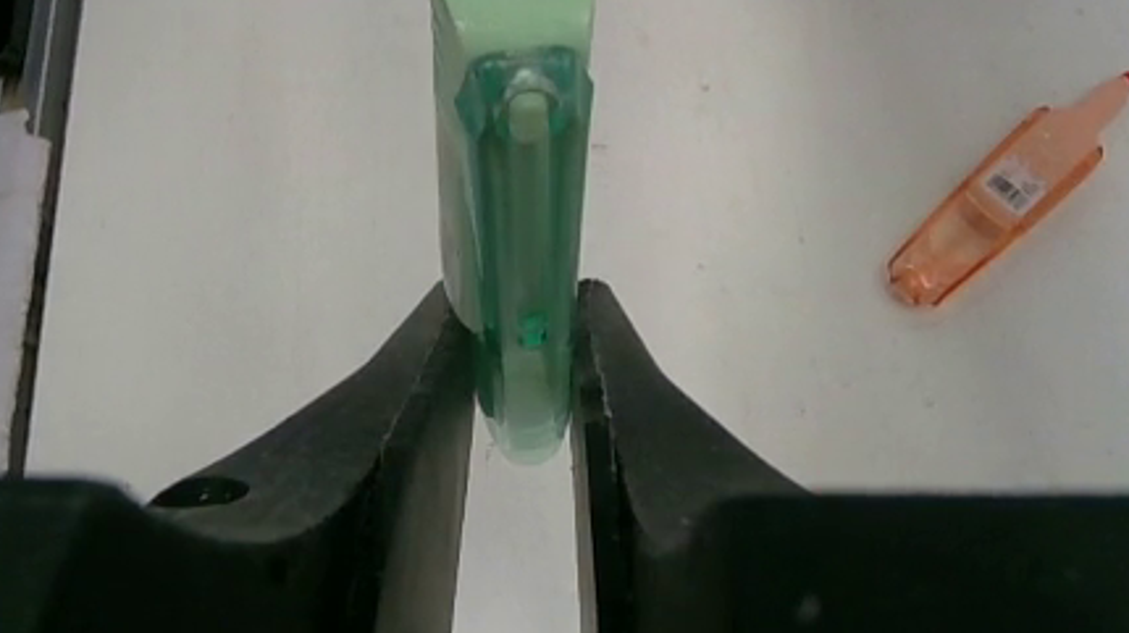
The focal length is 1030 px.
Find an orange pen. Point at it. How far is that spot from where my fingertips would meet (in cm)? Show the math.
Where the fingertips would meet: pixel (526, 306), depth ≈ 14.9 cm
Orange pen: pixel (1051, 151), depth ≈ 33.3 cm
Forward = object depth - fingertip depth = 33.3 - 14.9 = 18.4 cm
Right of the fingertips ≈ 16.3 cm
Down from the fingertips ≈ -3.0 cm
Distance = √(forward² + right² + down²) = √(18.4² + 16.3² + (-3.0)²) = 24.8 cm
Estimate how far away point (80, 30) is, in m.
0.42
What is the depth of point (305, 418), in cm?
9.4
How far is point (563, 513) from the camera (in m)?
0.31
